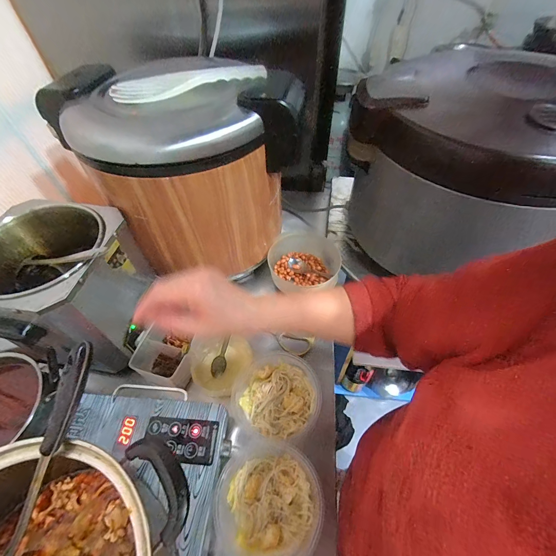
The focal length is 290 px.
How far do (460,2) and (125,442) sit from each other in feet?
5.955

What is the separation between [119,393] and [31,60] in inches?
30.66

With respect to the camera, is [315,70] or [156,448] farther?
[315,70]

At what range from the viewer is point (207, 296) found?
0.987 ft

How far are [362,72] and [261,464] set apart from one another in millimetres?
1956

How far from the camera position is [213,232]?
531mm

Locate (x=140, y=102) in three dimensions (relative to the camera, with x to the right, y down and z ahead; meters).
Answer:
(-0.212, -0.271, 0.446)

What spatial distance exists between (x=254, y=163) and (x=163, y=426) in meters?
0.454

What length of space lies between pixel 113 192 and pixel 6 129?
0.367 metres

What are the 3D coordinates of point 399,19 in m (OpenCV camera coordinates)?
(0.533, -1.140, 1.274)

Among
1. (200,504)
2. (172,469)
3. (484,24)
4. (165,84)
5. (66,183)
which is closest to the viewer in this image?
(172,469)

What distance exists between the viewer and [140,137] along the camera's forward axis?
1.369 ft

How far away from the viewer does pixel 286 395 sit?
0.491 m

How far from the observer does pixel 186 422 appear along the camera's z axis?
0.462 m

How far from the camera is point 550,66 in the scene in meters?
0.500

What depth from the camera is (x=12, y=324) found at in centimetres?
40.7

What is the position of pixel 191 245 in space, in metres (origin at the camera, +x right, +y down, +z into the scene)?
(-0.161, -0.060, 0.542)

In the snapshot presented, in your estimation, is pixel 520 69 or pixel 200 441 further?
pixel 520 69

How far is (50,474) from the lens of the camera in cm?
39.1

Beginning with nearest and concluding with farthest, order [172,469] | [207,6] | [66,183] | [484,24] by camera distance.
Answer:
1. [172,469]
2. [207,6]
3. [66,183]
4. [484,24]

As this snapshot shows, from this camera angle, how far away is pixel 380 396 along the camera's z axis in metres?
1.236

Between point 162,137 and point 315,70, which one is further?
point 315,70

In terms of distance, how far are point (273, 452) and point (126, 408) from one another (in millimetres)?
249
